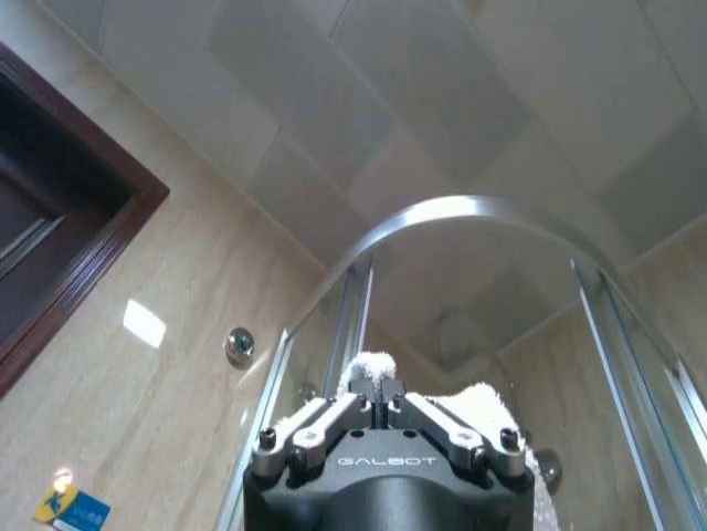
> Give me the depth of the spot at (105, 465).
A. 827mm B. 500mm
A
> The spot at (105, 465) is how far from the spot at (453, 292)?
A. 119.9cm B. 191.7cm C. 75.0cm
A
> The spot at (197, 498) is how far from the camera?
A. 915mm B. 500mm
A
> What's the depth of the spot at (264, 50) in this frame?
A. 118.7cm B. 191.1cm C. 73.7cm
A
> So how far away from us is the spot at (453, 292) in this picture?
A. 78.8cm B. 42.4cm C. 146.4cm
C
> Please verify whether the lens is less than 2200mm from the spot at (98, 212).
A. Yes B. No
A
